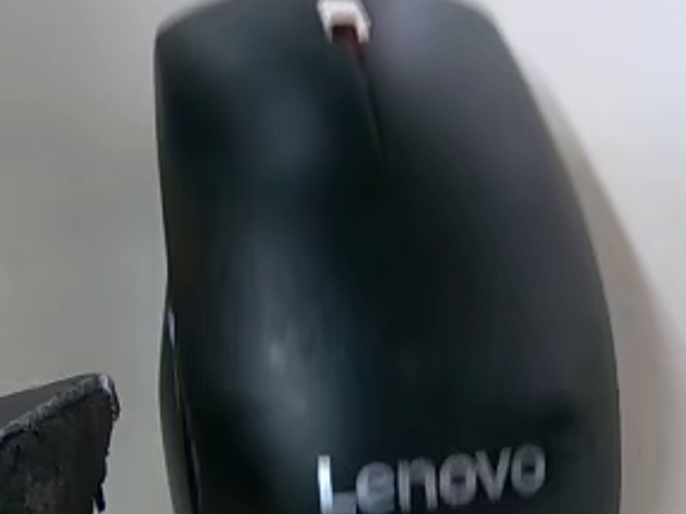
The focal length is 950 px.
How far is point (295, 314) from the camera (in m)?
0.12
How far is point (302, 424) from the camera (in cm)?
11.4
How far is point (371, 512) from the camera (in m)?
0.11
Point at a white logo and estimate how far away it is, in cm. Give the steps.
Position in the image: (388, 488)
Edge pixels: (318, 489), (543, 476)
Size in the image = √((543 − 318)² + (489 − 476)²) = 225 px
True size ≈ 2.8 cm
Depth = focal length × true size / size in the image = 950 × 2.8 / 225 = 11.8 cm
